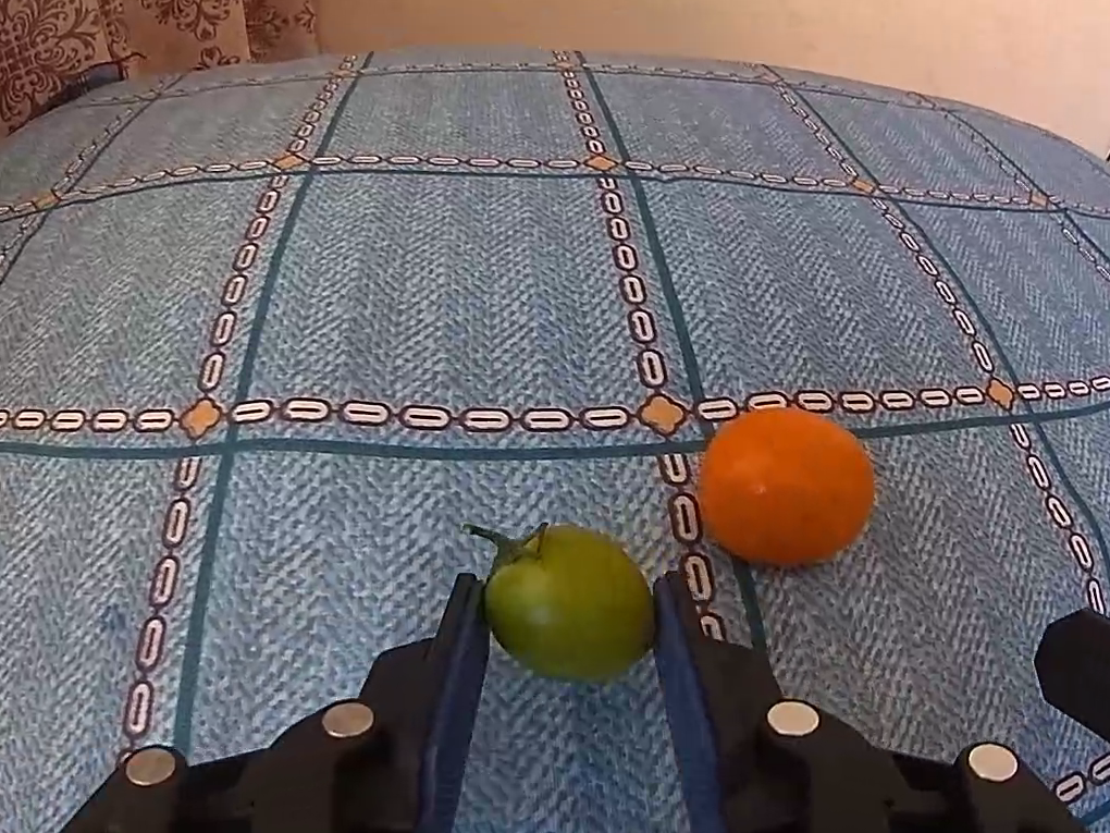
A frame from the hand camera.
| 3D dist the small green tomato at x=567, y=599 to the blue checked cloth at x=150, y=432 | 128 mm |
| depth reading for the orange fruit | 138 mm |
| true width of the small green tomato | 29 mm |
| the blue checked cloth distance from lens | 159 mm |
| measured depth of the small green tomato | 109 mm |
